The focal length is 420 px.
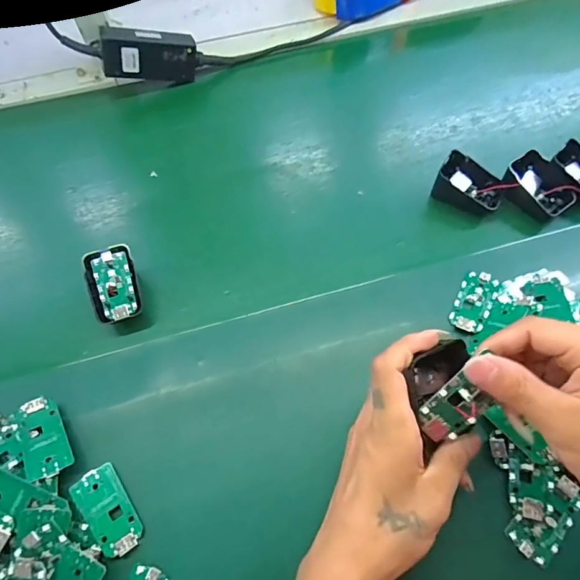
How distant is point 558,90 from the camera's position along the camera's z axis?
1.788ft

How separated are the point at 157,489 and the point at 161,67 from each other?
0.500m

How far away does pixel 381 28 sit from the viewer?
64.6 centimetres

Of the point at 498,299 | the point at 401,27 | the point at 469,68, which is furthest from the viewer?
the point at 469,68

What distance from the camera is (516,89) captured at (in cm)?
54.6

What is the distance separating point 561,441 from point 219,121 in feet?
1.924

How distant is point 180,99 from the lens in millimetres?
618

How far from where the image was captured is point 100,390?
35.4cm

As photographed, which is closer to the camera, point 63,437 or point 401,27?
point 63,437

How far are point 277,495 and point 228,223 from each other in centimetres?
46.3

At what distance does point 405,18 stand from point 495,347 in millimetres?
601

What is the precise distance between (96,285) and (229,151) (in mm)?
350

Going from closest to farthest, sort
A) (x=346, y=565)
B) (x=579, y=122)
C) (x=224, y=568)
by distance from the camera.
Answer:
(x=346, y=565)
(x=224, y=568)
(x=579, y=122)

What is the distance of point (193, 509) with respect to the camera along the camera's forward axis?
0.314m

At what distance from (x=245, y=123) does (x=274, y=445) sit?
489 mm

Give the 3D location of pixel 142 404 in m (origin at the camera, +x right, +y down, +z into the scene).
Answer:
(-0.121, 0.094, 0.349)

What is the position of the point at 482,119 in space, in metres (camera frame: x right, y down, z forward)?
(0.237, -0.210, 0.520)

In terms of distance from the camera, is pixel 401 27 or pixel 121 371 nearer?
pixel 121 371

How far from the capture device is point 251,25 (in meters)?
0.637

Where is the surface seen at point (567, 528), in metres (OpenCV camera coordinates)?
(0.199, 0.171, 0.304)

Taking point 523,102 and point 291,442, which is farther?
point 523,102

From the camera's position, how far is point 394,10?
2.085ft

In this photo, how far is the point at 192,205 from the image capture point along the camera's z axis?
2.199ft
